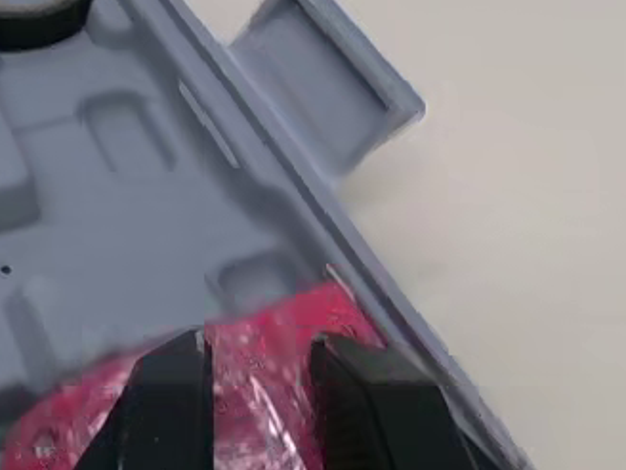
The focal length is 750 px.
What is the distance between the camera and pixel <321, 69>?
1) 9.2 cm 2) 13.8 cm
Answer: 2
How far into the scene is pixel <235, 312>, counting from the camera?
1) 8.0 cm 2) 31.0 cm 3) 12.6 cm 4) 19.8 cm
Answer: 3
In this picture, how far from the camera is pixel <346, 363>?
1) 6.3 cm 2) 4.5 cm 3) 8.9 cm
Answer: 3
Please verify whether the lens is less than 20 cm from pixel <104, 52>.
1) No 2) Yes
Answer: 2
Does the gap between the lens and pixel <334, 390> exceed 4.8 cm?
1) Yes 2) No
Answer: 1
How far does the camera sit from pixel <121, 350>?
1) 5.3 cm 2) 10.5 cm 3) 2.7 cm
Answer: 2
